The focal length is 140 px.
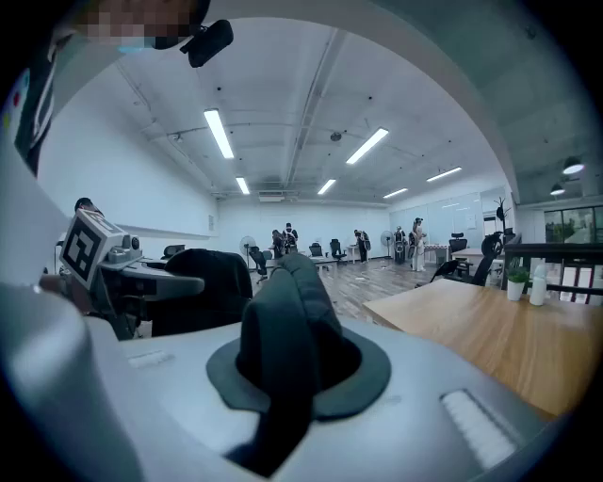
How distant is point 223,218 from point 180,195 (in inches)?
102.02

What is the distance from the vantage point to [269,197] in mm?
5285

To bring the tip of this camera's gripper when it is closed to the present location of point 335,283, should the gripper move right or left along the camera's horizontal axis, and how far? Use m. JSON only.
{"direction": "right", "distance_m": 0.676}

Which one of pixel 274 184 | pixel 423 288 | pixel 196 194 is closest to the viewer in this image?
pixel 423 288

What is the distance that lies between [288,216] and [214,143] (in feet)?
12.805

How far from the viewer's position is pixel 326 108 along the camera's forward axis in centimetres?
218.4

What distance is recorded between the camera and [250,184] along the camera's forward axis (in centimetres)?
513.4

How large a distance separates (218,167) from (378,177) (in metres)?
5.991

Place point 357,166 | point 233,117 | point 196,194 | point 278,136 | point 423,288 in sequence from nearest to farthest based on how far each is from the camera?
point 423,288 → point 233,117 → point 278,136 → point 196,194 → point 357,166

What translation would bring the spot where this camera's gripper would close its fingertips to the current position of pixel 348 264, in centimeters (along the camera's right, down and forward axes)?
(204.0, 100.3, 594.1)

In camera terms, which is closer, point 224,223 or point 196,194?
point 196,194

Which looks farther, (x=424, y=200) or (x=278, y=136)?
(x=424, y=200)

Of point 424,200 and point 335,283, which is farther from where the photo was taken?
point 424,200

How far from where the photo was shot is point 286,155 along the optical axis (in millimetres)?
3412

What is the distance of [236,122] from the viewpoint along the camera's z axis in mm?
2181

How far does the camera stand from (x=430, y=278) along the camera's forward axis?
9.723ft

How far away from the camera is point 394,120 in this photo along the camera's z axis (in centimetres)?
232.1

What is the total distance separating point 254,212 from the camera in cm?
578.1

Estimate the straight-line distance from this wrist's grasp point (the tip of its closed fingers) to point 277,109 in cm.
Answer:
314.3

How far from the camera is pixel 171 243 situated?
277.0cm

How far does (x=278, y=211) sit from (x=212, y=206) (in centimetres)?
266.9

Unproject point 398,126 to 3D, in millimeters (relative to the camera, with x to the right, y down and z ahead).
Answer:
(2303, -2724, 2477)

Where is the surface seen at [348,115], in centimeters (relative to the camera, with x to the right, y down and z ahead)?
(96.6, -261.2, 233.3)

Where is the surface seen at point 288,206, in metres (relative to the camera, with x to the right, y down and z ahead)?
(-0.562, -1.438, 5.991)

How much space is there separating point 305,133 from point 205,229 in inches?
169.35

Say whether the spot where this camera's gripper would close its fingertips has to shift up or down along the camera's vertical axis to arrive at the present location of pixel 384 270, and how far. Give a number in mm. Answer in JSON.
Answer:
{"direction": "down", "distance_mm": 991}

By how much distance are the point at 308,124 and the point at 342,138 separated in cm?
116.5
